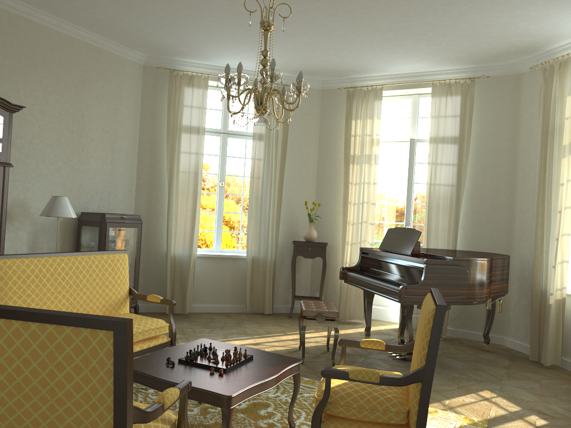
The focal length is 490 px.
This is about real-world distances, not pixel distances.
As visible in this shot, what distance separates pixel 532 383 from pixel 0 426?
465 centimetres

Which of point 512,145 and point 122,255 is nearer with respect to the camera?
point 122,255

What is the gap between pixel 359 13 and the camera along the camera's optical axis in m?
5.05

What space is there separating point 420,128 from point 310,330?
10.9ft

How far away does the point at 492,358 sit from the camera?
567 cm

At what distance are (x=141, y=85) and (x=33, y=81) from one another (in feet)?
5.46

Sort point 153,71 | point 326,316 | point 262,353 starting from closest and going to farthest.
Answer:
point 262,353, point 326,316, point 153,71

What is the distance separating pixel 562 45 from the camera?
559 centimetres

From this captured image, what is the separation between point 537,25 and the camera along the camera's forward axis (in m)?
5.09

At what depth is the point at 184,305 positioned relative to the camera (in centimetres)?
691

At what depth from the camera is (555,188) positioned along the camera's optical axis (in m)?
5.42

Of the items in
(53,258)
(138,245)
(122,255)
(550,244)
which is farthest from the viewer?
(138,245)

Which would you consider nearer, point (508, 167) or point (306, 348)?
point (306, 348)

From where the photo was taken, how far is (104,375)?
1.75 m

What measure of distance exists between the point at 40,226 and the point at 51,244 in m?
0.26

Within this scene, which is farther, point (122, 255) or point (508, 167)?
point (508, 167)

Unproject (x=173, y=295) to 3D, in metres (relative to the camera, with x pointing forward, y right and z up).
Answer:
(7.02, -1.59, -1.15)

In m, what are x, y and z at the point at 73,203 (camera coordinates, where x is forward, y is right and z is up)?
(6.10, -2.62, 0.13)

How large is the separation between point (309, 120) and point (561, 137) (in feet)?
11.6

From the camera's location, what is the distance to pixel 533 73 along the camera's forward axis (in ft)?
20.1

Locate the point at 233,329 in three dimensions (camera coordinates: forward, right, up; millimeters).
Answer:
(6292, -663, -1472)

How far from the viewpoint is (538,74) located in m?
6.04

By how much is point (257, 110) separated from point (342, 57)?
330 centimetres
